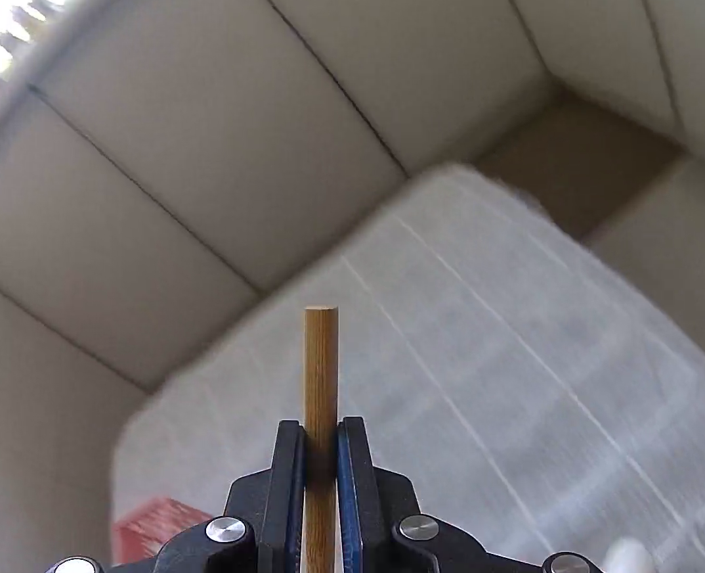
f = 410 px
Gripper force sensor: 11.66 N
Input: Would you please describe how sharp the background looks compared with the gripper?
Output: The background is blurry, while the gripper looks fairly sharp.
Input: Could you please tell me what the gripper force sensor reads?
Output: 11.66 N
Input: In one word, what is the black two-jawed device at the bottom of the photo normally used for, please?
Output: Gripping
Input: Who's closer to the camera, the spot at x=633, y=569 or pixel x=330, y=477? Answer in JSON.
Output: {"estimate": "pixel x=330, y=477"}
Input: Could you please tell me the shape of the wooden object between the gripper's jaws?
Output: Straight, thin rod
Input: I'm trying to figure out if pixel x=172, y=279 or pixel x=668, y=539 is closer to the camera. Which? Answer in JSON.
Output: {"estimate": "pixel x=668, y=539"}
